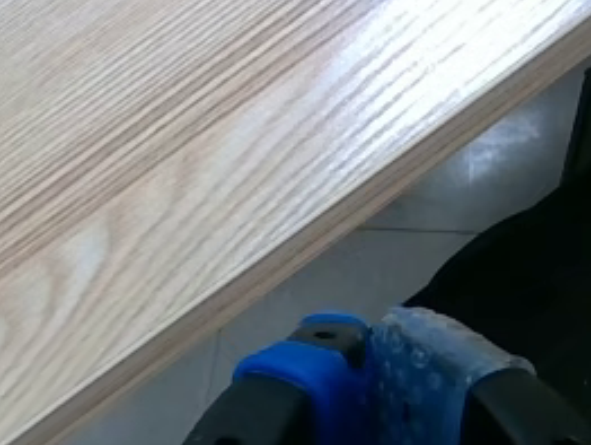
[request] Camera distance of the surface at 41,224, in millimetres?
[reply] 219 mm
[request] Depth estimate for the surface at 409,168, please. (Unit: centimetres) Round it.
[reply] 21 cm
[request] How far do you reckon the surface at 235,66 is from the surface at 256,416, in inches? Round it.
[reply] 6 in
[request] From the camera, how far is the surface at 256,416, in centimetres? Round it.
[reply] 9 cm
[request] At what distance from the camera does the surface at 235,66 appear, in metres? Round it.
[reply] 0.23 m
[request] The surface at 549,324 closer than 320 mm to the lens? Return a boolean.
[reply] false
